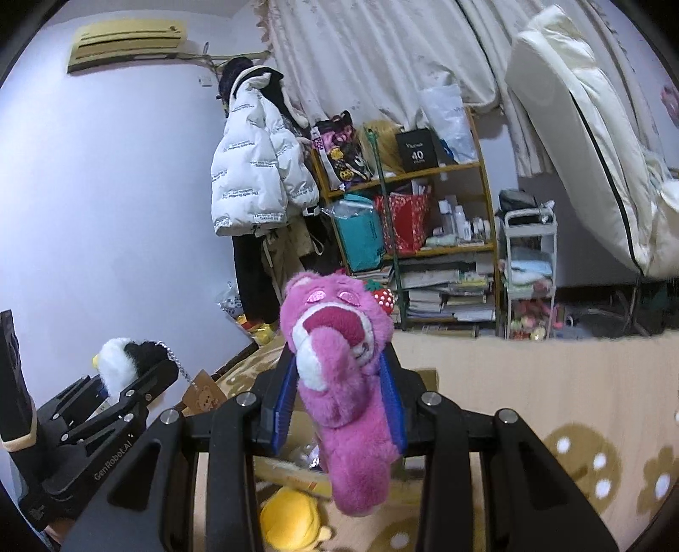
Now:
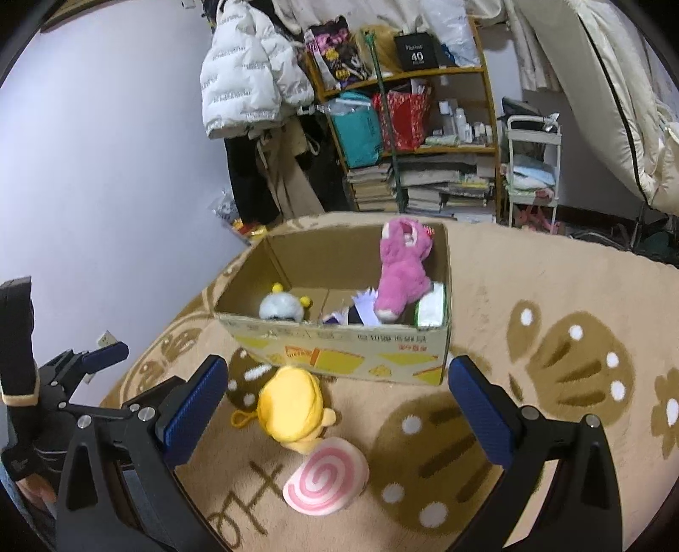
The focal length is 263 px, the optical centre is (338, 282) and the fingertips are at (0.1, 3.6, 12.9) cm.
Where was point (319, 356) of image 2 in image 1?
[316, 486]
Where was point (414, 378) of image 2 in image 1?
[404, 504]
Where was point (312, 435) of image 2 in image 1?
[308, 547]
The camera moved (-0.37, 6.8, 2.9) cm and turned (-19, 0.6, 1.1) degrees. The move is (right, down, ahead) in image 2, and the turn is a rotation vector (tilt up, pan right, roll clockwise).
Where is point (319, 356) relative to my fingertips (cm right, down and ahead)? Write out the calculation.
In image 1: (316, 486)
Lens distortion: too large to triangulate
Depth: about 26.3 cm
Right of the camera: about -1.9 cm
Down from the camera: about 7.7 cm
Offset = (right, down, depth) - fingertips = (-1.9, 7.7, 26.3) - (0.1, 3.6, 12.9) = (-2.0, 4.1, 13.4) cm
If I closed now, would that point be between the fingertips? no
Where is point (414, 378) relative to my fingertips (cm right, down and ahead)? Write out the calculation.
In image 1: (404, 504)
Lens distortion: too large to triangulate
Depth: about 25.1 cm
Right of the camera: about 7.9 cm
Down from the camera: about 10.0 cm
Offset = (right, down, depth) - fingertips = (7.9, 10.0, 25.1) - (0.1, 3.6, 12.9) = (7.8, 6.4, 12.2) cm
If I closed now, would that point be between the fingertips? no
